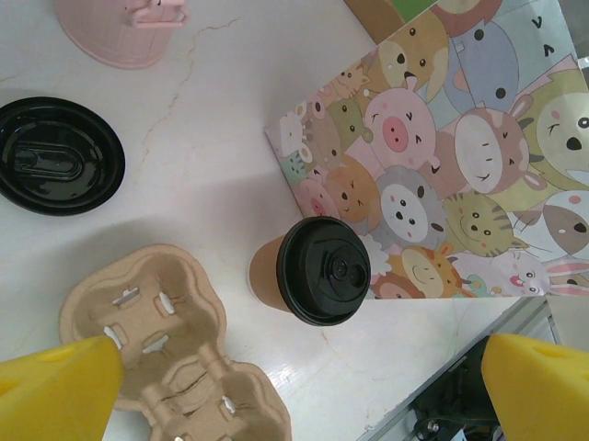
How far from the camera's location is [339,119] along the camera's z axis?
12.12 inches

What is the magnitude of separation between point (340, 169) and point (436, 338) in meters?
0.30

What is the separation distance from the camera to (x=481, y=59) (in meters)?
0.21

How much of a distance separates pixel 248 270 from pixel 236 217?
0.05 metres

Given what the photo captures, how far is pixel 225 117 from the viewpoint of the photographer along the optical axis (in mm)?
372

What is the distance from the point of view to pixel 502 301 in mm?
595

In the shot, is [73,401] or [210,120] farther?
[210,120]

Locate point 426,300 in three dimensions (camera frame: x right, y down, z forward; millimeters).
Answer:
(179, 110, 491)

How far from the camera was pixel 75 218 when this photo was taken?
0.925 feet

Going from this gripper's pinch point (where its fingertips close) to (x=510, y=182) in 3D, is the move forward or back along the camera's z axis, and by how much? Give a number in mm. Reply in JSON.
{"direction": "forward", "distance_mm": 128}

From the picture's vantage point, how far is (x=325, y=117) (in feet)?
1.05

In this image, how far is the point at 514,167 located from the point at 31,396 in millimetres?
244

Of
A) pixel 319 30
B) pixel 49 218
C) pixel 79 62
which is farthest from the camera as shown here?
pixel 319 30

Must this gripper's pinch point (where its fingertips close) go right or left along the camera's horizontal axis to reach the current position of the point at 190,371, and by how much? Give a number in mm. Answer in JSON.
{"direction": "left", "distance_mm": 78}

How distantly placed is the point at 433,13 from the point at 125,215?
0.887ft

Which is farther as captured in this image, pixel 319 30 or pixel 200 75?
pixel 319 30

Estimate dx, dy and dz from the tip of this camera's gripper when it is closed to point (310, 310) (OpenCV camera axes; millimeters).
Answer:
(10, 35, 183)

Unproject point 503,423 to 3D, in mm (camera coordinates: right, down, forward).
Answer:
(50, 49, 86)

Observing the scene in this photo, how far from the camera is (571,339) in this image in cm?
66.9

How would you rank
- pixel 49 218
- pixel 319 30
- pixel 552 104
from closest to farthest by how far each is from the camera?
pixel 552 104
pixel 49 218
pixel 319 30

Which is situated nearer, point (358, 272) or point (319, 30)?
point (358, 272)

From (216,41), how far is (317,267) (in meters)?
0.27

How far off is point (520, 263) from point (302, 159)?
211mm

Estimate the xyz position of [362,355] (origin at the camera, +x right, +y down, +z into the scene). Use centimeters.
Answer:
(7.7, 15.5, 41.3)

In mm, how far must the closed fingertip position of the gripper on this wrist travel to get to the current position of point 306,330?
298

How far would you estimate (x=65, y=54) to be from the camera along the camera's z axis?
30.0 centimetres

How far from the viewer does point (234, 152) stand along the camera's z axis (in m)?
0.37
